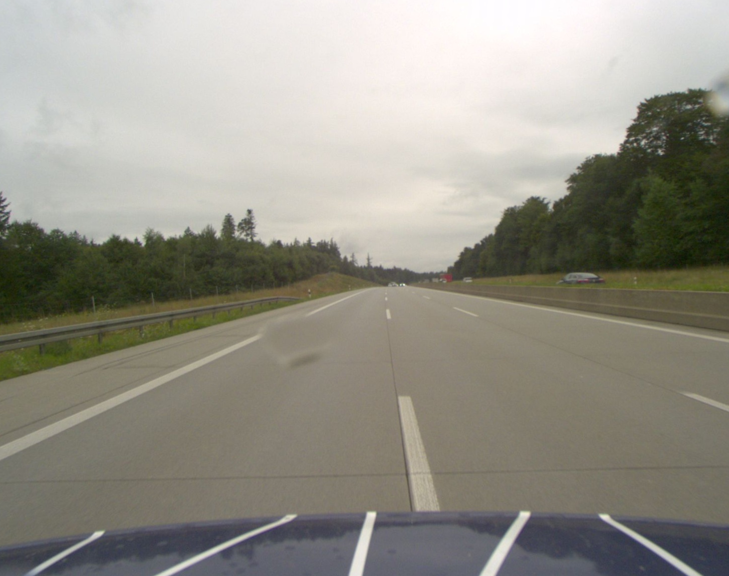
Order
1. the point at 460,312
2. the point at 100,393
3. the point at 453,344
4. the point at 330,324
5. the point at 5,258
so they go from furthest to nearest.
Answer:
1. the point at 5,258
2. the point at 460,312
3. the point at 330,324
4. the point at 453,344
5. the point at 100,393

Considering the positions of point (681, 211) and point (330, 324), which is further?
point (681, 211)

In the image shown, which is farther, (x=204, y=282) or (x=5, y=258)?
(x=204, y=282)

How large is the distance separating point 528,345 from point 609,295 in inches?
344

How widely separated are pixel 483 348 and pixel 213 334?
9.27 m

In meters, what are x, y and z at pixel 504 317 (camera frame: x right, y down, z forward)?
(5.59, 1.17, 17.96)

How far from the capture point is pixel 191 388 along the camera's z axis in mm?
7598

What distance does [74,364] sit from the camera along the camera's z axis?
9929 mm

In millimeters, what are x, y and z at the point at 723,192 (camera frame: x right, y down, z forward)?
(46832, -12408, 58304)

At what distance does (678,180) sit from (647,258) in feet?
42.4

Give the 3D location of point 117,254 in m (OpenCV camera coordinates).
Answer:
(-43.36, -5.78, 80.48)

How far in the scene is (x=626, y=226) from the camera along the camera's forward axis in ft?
256

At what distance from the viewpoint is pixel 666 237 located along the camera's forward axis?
202ft

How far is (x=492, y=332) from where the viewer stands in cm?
1351

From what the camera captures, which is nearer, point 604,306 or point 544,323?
point 544,323

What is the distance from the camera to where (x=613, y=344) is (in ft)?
34.1

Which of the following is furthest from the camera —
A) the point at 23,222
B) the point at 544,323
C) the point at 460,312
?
the point at 23,222

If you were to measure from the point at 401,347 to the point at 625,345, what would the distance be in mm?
5112

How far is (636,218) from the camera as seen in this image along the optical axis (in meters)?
65.9

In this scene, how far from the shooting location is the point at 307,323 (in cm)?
1848

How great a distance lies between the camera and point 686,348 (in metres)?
9.48

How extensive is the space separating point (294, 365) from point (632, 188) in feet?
257

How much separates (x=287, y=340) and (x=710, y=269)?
59198 mm
